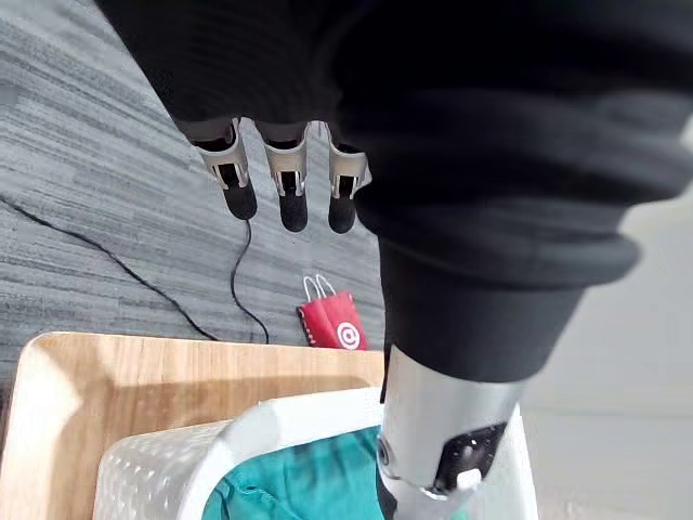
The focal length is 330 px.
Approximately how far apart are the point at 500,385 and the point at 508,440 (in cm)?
20.2

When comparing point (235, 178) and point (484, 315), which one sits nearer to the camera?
point (484, 315)

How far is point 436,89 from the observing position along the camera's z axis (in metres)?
0.050

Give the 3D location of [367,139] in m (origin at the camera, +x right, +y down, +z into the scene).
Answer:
(0.002, -0.024, 0.060)

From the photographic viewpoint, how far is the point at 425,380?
0.230ft

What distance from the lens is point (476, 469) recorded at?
79 millimetres

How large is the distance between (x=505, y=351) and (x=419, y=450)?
0.108ft

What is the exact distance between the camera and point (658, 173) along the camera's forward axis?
5.1cm

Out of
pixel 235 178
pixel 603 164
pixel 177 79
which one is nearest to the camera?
pixel 603 164

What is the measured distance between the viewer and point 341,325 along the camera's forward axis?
929mm

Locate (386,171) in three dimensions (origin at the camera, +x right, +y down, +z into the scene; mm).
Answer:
(6, -19, 61)

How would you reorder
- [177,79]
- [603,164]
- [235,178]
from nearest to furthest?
1. [603,164]
2. [177,79]
3. [235,178]

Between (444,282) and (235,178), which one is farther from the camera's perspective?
(235,178)

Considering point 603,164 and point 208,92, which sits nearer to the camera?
point 603,164

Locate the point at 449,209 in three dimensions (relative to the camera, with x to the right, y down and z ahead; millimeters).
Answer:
(16, -11, 56)

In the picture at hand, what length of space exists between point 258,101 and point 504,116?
5.2 cm

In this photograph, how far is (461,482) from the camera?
79 mm

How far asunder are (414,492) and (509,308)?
0.169ft

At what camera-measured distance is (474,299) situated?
61 millimetres

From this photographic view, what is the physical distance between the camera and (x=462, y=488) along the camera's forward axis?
8.0 centimetres

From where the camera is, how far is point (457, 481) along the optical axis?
0.079m

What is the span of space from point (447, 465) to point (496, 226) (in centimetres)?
5.8

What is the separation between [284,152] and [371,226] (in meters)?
0.074
